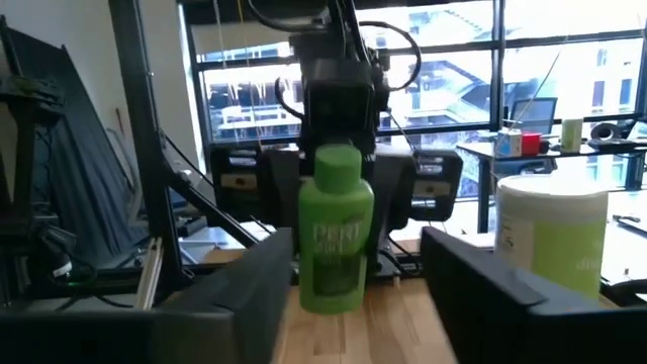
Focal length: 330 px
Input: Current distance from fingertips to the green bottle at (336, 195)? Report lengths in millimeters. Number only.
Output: 46
